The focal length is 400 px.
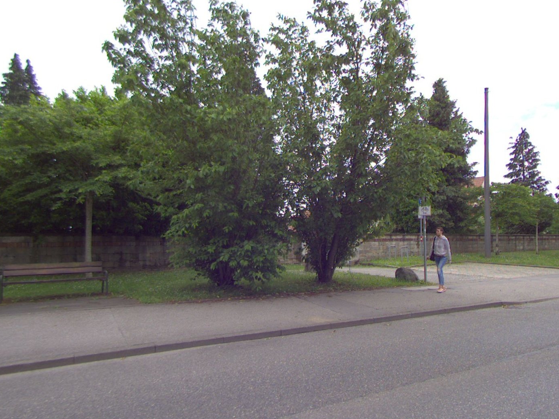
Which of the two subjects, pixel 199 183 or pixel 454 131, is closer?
pixel 199 183

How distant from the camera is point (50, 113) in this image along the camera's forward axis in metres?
11.9

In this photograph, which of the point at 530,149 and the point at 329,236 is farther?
the point at 530,149

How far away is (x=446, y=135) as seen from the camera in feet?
33.1

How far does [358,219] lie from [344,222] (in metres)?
0.45

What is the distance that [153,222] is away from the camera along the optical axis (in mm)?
15493

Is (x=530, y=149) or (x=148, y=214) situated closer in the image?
(x=148, y=214)

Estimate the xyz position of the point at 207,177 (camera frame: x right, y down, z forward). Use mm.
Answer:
(-1514, -661, 8569)

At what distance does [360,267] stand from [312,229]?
6.77 m

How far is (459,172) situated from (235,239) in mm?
21765

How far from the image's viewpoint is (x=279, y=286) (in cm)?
1021

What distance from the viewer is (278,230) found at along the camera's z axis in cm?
929

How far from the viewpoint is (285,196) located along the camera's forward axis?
9784mm

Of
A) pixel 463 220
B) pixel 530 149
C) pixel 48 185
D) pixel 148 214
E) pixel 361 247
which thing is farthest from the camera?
pixel 530 149

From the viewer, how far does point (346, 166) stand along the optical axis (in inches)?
437

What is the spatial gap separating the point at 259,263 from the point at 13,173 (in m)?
8.68

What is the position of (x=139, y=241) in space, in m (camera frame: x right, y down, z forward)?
(-5.30, 1.19, 15.34)

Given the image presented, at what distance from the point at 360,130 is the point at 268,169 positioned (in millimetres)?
2275

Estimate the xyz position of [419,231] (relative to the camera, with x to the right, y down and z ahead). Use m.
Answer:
(7.50, 1.12, 21.03)

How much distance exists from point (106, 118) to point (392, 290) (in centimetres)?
1065

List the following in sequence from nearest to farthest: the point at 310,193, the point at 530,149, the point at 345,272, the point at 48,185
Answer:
the point at 310,193 → the point at 48,185 → the point at 345,272 → the point at 530,149

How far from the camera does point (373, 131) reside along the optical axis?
8.94 meters

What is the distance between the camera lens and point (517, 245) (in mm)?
29995
